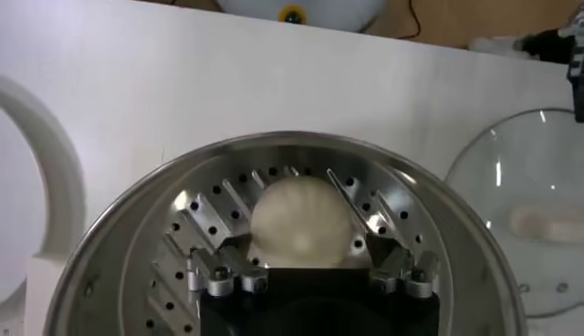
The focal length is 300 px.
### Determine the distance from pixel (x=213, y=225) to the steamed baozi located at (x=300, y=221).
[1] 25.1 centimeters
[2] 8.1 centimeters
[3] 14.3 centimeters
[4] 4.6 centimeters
2

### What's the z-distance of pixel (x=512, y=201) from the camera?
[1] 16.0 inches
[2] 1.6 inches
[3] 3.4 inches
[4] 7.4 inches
1

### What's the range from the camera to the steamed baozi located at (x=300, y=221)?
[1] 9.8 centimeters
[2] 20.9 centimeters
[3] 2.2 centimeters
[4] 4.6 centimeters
2

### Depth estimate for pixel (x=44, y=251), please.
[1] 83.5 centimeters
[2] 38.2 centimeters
2

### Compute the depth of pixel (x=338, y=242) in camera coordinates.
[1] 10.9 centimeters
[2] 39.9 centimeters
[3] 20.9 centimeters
3

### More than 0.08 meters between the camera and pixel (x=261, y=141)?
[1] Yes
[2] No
1

